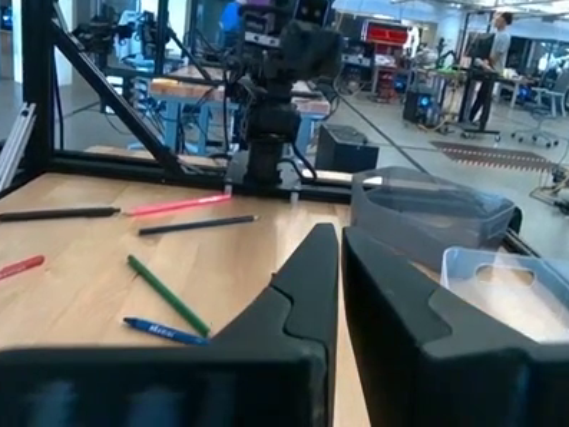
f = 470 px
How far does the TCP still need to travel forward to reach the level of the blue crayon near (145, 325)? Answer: Around 22.6 cm
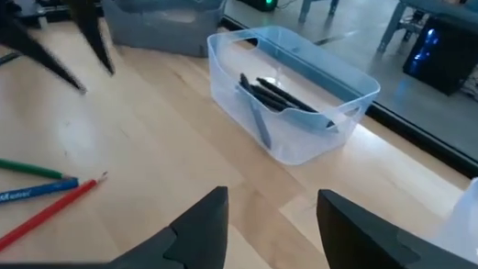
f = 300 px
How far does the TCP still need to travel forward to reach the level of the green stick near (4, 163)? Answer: Around 17.2 cm
